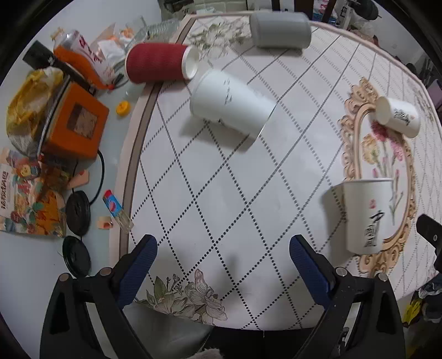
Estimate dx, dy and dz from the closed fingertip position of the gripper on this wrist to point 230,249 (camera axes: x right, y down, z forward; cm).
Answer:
(1.1, 4.2, 7.2)

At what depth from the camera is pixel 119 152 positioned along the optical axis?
0.253m

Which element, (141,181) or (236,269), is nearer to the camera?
(236,269)

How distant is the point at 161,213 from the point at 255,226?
0.417 ft

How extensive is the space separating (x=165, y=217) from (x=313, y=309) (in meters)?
0.254

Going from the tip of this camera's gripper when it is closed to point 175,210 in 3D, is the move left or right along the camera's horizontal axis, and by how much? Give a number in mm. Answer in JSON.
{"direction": "left", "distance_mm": 62}

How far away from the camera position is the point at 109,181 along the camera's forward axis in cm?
24.8

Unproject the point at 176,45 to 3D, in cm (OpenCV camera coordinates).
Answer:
(-7.3, -22.7, 19.1)

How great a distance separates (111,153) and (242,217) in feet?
0.824

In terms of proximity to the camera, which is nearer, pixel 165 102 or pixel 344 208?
pixel 344 208

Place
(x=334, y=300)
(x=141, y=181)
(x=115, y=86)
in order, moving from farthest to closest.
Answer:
(x=115, y=86) → (x=141, y=181) → (x=334, y=300)

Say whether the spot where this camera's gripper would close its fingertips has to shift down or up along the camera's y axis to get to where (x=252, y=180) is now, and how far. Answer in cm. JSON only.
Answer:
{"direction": "up", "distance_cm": 4.4}

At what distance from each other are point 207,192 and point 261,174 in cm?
7.3

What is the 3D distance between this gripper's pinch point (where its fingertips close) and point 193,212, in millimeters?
92

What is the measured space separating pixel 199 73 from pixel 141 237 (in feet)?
0.944

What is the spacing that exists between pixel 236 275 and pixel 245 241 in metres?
0.048

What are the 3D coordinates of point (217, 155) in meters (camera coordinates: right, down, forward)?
(-0.005, -0.042, 0.222)

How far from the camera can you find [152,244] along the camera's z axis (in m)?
0.103

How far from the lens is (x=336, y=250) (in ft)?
0.594

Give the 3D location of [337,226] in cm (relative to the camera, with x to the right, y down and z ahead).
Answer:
(15.6, 5.2, 18.6)

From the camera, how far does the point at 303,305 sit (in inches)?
6.90

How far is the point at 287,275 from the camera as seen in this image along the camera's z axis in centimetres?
18.7

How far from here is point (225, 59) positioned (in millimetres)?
248

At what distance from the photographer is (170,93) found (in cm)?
25.0

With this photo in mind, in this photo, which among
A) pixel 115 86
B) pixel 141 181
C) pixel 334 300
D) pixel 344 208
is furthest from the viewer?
pixel 115 86

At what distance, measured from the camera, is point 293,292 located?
0.595 ft

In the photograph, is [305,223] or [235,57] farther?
[235,57]
